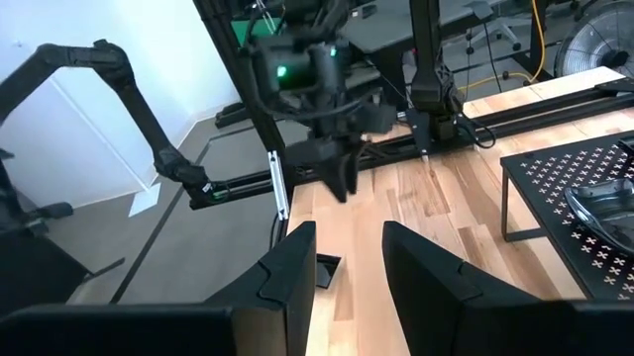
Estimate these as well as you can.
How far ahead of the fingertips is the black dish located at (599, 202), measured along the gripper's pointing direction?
174 millimeters ahead.
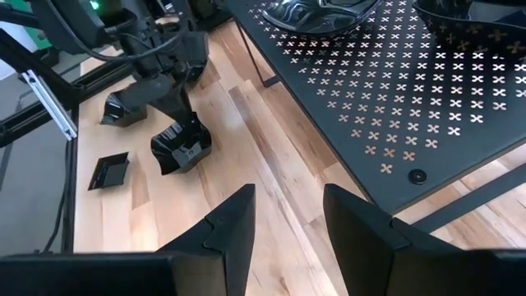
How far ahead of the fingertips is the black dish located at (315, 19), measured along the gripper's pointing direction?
162 millimeters ahead.
